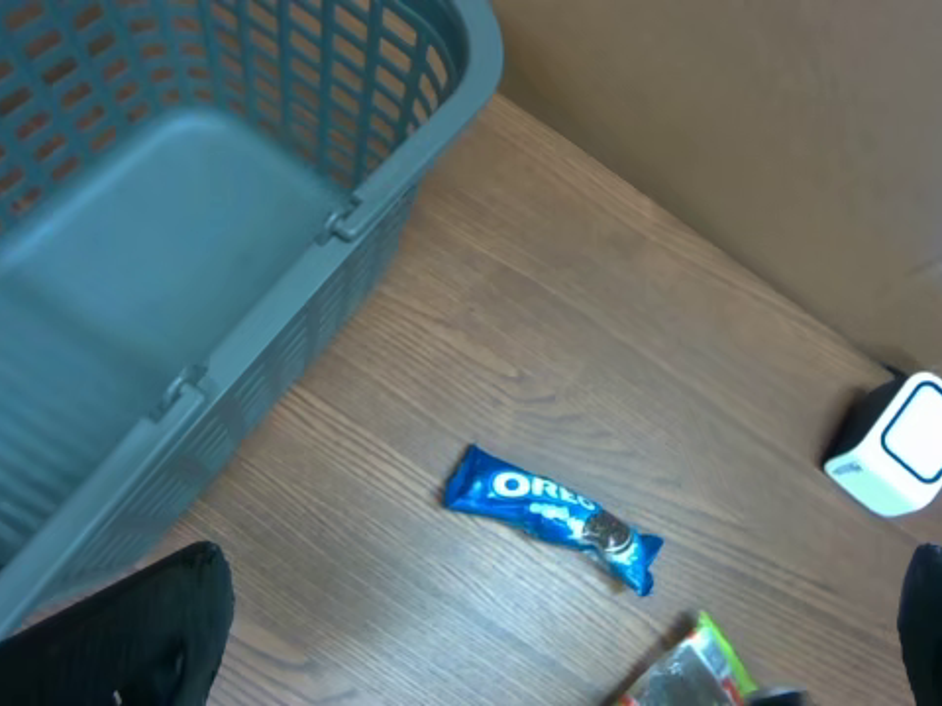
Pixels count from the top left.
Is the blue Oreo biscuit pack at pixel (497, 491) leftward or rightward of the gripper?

The blue Oreo biscuit pack at pixel (497, 491)? left.

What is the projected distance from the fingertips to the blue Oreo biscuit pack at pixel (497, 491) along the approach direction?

About 0.344 meters.

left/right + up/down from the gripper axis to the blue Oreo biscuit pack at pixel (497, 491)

It's 0.050 meters left and 0.253 meters down.

